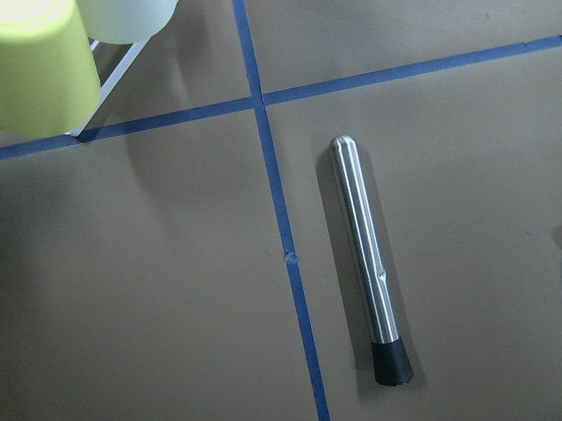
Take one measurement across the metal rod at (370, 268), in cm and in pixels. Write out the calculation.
Actual size: about 17.2 cm
Edge pixels: (340, 135), (388, 342)
Size in the image = sqrt((388 - 340)^2 + (342 - 135)^2) = 212 px
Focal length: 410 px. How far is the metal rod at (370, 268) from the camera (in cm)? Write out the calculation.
Depth = focal length * actual size / size in the image = 410 * 17.2 / 212 = 33.3 cm
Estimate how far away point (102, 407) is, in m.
0.35
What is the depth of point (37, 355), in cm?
34.5
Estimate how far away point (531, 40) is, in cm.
34.5
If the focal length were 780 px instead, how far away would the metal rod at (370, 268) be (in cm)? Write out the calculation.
Depth = focal length * actual size / size in the image = 780 * 17.2 / 212 = 63.3 cm
